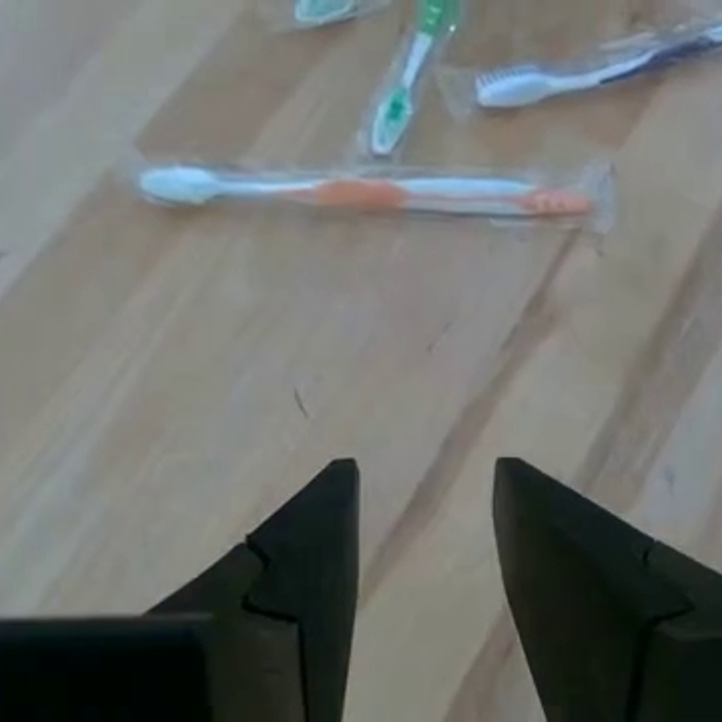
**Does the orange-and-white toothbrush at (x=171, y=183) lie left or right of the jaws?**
Left

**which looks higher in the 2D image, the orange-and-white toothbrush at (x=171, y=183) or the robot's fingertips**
The orange-and-white toothbrush at (x=171, y=183)

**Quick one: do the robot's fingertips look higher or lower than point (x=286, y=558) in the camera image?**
Higher

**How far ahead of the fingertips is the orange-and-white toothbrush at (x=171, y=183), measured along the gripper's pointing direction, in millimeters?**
184 mm

